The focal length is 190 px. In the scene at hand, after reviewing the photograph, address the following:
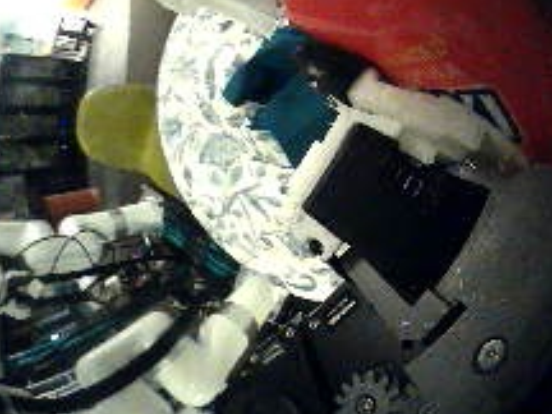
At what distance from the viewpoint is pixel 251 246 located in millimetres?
417

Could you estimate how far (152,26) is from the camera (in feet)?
4.09

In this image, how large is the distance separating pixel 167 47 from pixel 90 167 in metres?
3.27

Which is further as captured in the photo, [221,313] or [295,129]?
[221,313]

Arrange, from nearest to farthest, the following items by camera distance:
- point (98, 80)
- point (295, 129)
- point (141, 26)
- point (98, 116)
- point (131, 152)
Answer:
point (295, 129), point (98, 116), point (131, 152), point (141, 26), point (98, 80)

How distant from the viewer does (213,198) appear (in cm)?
42.4

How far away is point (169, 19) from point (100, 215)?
2056 mm

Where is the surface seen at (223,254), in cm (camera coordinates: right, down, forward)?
(-14.6, 13.8, 54.5)

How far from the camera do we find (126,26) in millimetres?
1313

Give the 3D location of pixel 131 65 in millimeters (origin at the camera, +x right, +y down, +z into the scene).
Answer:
(-1614, -1546, 1444)

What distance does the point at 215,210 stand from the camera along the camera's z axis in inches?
16.92

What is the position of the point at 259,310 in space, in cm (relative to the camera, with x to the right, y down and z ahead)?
(-3.2, 22.9, 41.0)

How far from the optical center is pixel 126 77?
1.49 metres

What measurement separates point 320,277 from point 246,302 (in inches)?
6.43

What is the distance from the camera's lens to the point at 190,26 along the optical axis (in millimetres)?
327

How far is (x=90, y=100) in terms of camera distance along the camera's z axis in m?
0.55

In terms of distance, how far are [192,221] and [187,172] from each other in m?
0.18

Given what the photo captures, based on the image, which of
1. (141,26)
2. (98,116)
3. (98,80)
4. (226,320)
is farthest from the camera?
(98,80)

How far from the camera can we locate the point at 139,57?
4.534ft

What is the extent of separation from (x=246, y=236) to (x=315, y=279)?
166 mm

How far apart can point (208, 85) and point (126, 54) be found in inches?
93.36

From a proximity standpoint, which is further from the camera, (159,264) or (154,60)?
(154,60)

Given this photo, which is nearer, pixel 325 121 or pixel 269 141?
pixel 325 121
